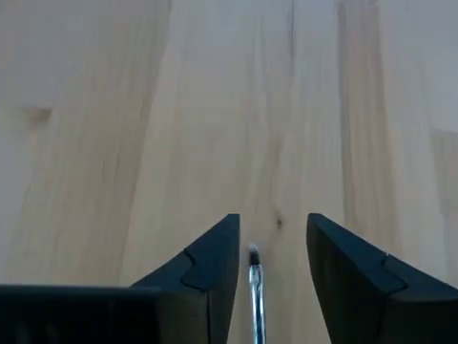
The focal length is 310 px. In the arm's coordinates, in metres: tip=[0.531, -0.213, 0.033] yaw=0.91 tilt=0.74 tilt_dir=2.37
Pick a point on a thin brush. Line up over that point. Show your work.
Thin brush: at (257, 287)
Where the gripper would land: (257, 241)
Gap right in the image ~ -0.001 m
Gap up in the image ~ -0.018 m
Image right, in the arm's axes = (cos(yaw), sin(yaw)) = (cos(0.91), sin(0.91)) = (0.614, 0.790)
Image up, in the arm's axes = (-sin(yaw), cos(yaw)) = (-0.790, 0.614)
Move = gap right * image right + gap up * image up = -0.001 * (0.614, 0.790) + (-0.018) * (-0.790, 0.614) = (0.014, -0.012) m
Target = tip + move = (0.531, -0.213) + (0.014, -0.012) = (0.545, -0.225) m
Distance to move = sqrt(0.014**2 + (-0.012)**2) = 0.018 m
Lined up before moving (within 0.02 m)? 0.018 < 0.02, so yes
